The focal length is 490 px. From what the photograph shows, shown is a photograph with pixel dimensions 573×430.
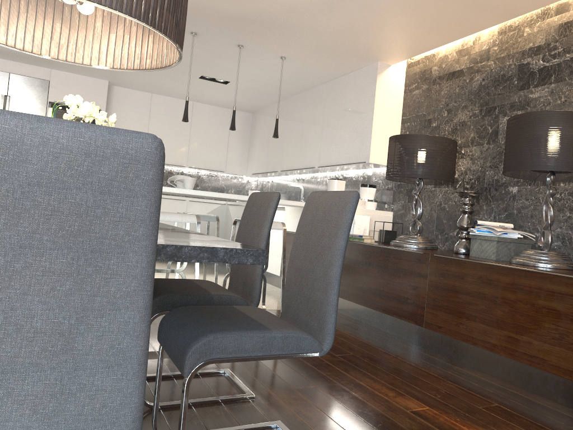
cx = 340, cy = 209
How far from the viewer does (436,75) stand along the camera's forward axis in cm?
472

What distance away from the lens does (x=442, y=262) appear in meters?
3.40

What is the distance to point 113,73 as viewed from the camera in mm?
6395

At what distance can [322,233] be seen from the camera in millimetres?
1796

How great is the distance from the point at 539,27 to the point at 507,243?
67.2 inches

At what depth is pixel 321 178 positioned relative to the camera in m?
6.52

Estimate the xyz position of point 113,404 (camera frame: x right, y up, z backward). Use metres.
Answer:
(-0.38, -0.33, -0.83)

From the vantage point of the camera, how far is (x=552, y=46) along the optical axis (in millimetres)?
3625

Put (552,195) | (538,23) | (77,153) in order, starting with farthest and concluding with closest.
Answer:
(538,23)
(552,195)
(77,153)

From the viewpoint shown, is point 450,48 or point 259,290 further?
point 450,48

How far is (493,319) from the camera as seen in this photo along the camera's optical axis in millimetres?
2972

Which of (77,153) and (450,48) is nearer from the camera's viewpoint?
(77,153)

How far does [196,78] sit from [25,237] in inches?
235

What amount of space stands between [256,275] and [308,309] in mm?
563

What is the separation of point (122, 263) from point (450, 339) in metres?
2.85

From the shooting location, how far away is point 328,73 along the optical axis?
218 inches

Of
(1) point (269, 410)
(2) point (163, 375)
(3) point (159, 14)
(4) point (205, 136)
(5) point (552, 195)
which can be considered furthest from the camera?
(4) point (205, 136)

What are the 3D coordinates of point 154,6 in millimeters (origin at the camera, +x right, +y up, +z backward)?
(-598, 652, -1580)

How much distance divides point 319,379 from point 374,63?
344 centimetres

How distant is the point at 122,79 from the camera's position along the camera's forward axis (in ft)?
21.9

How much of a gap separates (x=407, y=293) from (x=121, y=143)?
10.3 feet

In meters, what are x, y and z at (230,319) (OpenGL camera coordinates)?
(-0.37, -0.37, -1.64)

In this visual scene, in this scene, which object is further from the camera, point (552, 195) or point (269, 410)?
point (552, 195)
